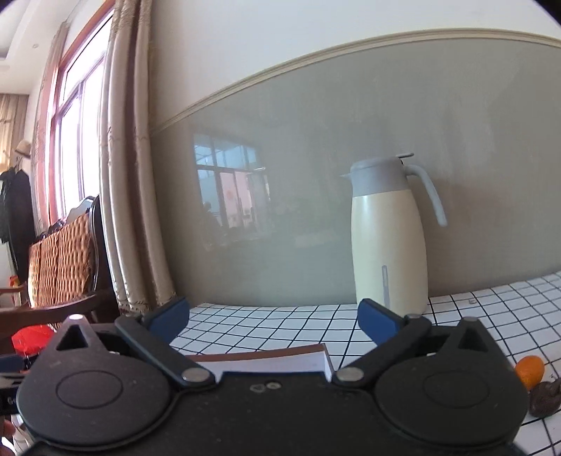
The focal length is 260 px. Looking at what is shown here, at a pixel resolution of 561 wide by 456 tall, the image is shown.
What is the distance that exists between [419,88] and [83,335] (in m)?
0.60

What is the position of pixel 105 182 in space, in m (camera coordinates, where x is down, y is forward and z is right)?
(-0.163, 0.641, -0.503)

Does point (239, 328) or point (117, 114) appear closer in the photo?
point (239, 328)

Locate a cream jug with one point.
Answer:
[387, 246]

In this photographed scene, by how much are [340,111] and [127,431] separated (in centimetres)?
57.6

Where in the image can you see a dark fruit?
[545, 398]

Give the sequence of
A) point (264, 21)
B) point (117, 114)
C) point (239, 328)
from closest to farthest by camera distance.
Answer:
point (239, 328)
point (264, 21)
point (117, 114)

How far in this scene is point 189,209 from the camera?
697 mm

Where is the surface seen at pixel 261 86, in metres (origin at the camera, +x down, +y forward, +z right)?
(-0.369, 0.564, -0.034)

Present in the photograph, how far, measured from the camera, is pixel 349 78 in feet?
1.55

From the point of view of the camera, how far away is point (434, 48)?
1.230 ft

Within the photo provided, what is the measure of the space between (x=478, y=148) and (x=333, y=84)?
13.24 inches

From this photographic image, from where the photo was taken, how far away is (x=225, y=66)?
23.79 inches

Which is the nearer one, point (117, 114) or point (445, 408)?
point (445, 408)

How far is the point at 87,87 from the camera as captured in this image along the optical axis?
3.779ft

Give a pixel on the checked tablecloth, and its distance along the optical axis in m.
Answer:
[281,330], 0.459 m

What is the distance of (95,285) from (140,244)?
0.25m

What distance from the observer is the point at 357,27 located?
439mm

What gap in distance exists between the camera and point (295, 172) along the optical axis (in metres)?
0.56

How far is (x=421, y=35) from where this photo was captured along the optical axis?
1.240 ft
